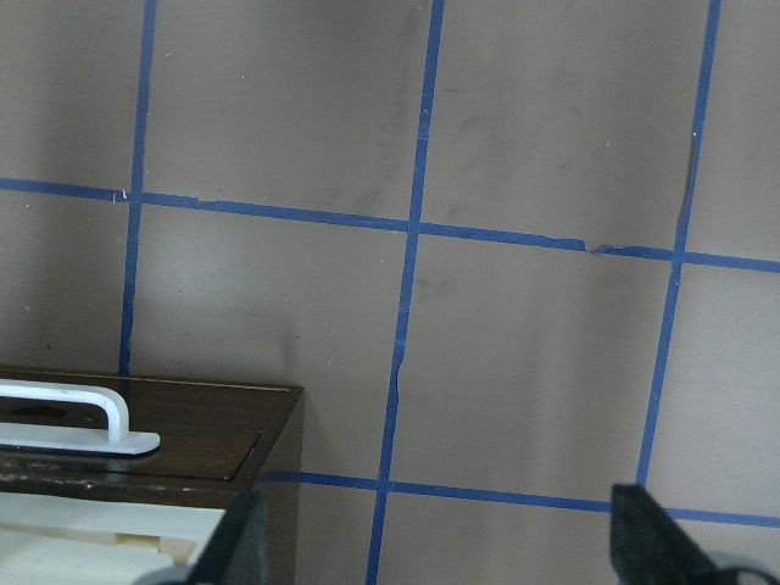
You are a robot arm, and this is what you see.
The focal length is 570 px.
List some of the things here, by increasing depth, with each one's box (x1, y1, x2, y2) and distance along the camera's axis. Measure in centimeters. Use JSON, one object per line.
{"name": "white handle", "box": [0, 379, 160, 455], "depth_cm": 36.4}
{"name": "dark brown wooden box", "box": [0, 368, 302, 583], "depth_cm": 38.7}

